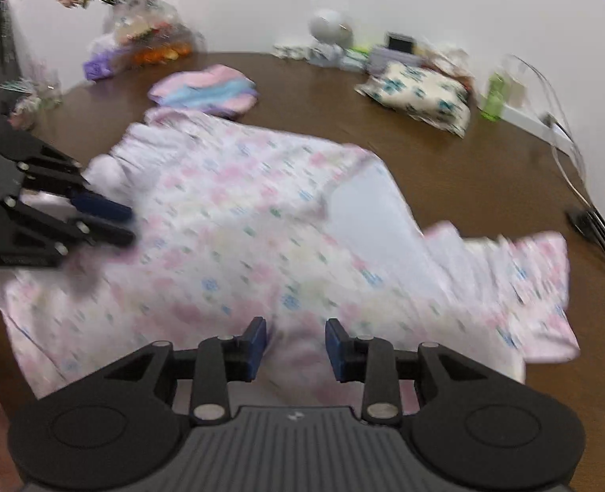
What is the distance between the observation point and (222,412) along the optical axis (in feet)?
0.177

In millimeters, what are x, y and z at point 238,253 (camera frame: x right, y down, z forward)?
(-45, 5, 206)

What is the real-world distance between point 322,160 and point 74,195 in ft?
0.725

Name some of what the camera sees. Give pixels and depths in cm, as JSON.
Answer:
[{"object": "dress", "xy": [238, 223], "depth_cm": 22.0}]

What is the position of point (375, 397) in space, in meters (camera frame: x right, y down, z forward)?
(0.017, 0.035, 0.061)

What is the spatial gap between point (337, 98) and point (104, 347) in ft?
1.415

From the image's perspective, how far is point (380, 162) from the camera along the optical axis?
0.259m

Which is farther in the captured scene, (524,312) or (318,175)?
(318,175)

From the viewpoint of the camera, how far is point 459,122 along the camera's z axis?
357 millimetres

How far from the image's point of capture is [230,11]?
0.600m

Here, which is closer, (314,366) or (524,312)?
(314,366)

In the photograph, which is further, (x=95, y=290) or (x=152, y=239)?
(x=152, y=239)

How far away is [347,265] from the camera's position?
0.199m

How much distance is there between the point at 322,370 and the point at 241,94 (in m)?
0.395

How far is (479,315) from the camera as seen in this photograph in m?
0.172

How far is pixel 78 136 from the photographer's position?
0.378 metres

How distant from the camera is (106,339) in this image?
162 mm

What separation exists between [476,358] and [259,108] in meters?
0.392
